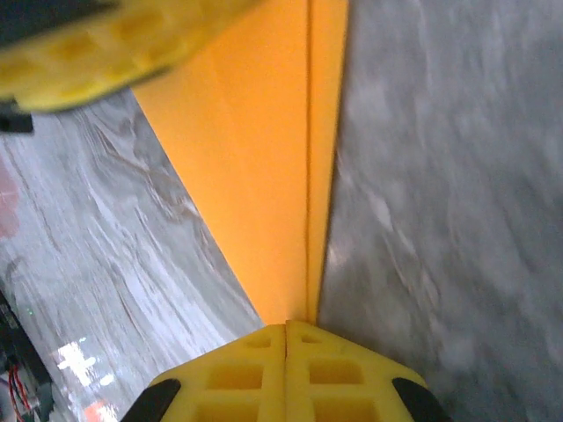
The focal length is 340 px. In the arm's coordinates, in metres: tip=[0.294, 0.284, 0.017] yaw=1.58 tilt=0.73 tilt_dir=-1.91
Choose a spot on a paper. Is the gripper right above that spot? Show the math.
Paper: pixel (264, 176)
Where the gripper would land: (294, 335)
Error right in the picture ≈ -0.006 m
Error up in the picture ≈ 0.044 m
Picture right, in the arm's axes = (cos(yaw), sin(yaw)) = (cos(1.58), sin(1.58)) = (-0.009, 1.000)
Picture up, in the arm's axes = (-sin(yaw), cos(yaw)) = (-1.000, -0.009)
Move = error right × picture right + error up × picture up = -0.006 × (-0.009, 1.000) + 0.044 × (-1.000, -0.009) = (-0.044, -0.006) m
Target = tip + move = (0.294, 0.284) + (-0.044, -0.006) = (0.250, 0.278) m
Length of the move = √((-0.044)² + (-0.006)²) = 0.044 m
Lined up (within 0.02 m)? 0.044 ≥ 0.02, so no
